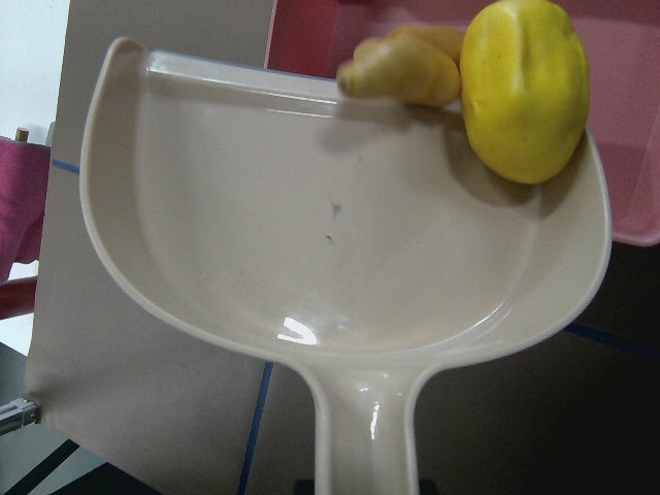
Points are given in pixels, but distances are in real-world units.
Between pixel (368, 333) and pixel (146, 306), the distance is 3.6in.
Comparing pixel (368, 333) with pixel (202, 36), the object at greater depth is pixel (202, 36).
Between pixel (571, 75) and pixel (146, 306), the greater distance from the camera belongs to pixel (571, 75).
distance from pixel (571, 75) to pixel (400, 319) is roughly 4.8in
